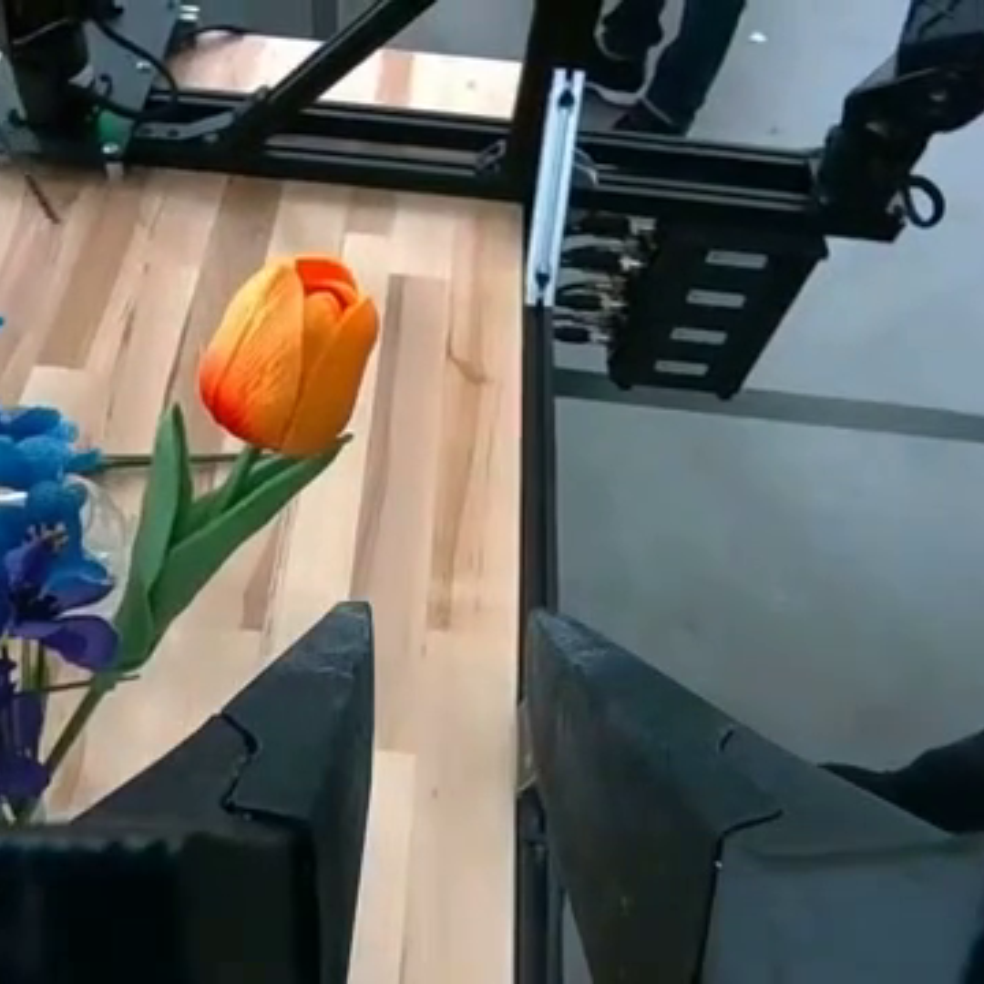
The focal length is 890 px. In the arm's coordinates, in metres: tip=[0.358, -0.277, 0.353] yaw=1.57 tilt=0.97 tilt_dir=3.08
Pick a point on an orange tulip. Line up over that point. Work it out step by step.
Orange tulip: at (293, 343)
Where the gripper would land: below the image
Offset right in the image ≈ -0.026 m
Offset up in the image ≈ 0.083 m
Image right, in the arm's axes = (cos(yaw), sin(yaw)) = (cos(1.57), sin(1.57)) = (0.001, 1.000)
Image up, in the arm's axes = (-sin(yaw), cos(yaw)) = (-1.000, 0.001)
Move = offset right · image right + offset up · image up = -0.026 · (0.001, 1.000) + 0.083 · (-1.000, 0.001) = (-0.083, -0.026) m
Goal = tip + move = (0.358, -0.277) + (-0.083, -0.026) = (0.275, -0.303) m
Length of the move = √((-0.083)² + (-0.026)²) = 0.087 m
Already lined up (within 0.02 m)? 0.087 ≥ 0.02, so no
